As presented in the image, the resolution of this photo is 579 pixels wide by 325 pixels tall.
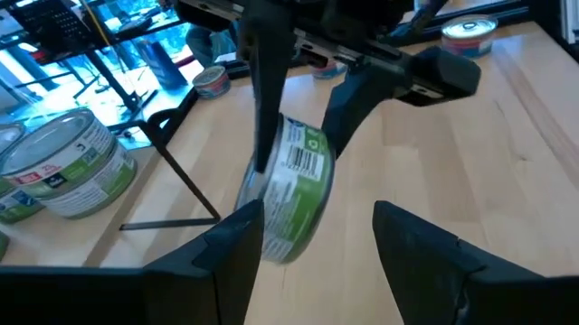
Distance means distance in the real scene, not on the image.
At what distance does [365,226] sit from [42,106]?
3860 millimetres

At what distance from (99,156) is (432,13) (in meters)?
0.628

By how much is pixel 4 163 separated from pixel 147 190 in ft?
0.906

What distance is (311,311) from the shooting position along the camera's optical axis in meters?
0.291

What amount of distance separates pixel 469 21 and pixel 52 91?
3863 millimetres

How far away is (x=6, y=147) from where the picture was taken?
271 mm

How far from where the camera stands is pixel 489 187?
0.326 meters

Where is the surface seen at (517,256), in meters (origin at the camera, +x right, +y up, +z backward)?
(0.209, -0.085, -0.269)

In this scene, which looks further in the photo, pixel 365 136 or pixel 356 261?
pixel 365 136

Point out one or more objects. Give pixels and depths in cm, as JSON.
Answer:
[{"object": "tin", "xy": [291, 190], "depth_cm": 14.9}]

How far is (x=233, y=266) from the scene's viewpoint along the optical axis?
67mm

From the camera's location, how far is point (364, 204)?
362 millimetres

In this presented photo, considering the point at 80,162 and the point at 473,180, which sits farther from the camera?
the point at 473,180

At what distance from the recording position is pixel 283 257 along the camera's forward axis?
0.160 meters

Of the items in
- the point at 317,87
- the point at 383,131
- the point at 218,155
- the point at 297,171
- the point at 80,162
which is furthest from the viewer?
the point at 317,87

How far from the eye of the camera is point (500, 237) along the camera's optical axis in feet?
0.937

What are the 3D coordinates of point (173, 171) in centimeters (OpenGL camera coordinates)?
(-21.8, -1.0, -53.6)

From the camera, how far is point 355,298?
28.8 cm
